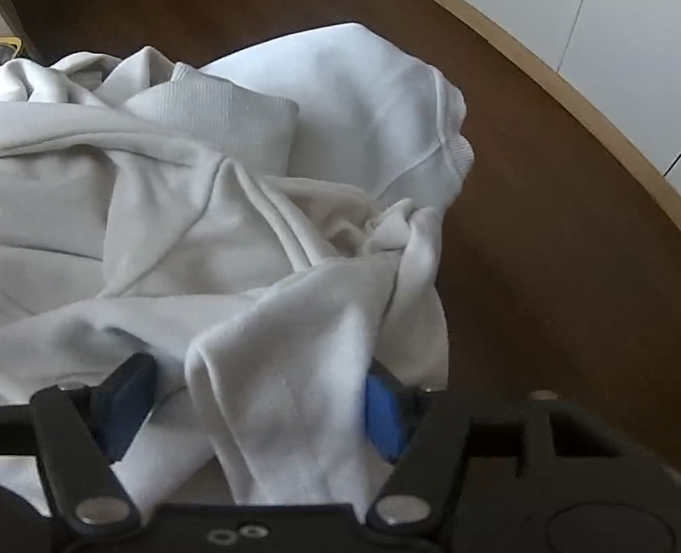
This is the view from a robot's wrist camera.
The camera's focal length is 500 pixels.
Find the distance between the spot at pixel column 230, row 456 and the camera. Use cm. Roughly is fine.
11
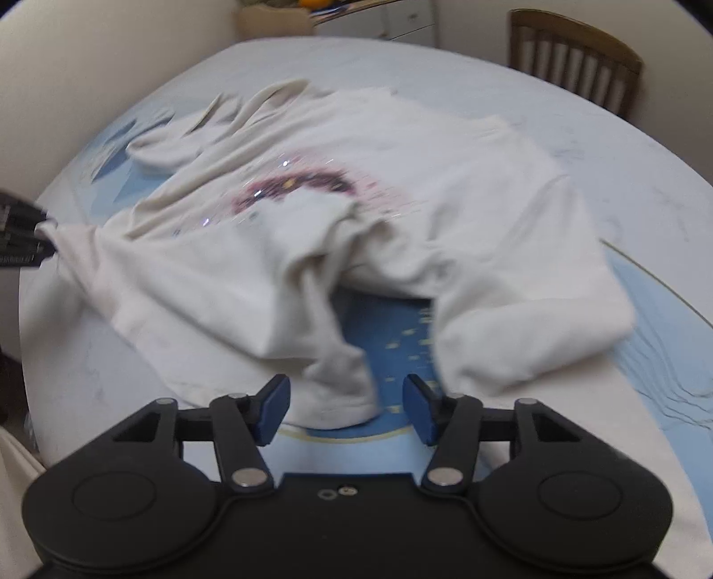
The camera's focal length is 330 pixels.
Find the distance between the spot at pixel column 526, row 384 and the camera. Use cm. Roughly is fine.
18
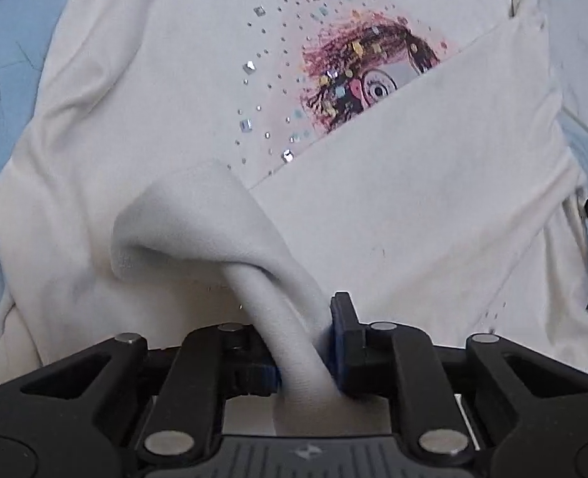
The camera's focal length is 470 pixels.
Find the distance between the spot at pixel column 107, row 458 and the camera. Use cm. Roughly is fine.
6
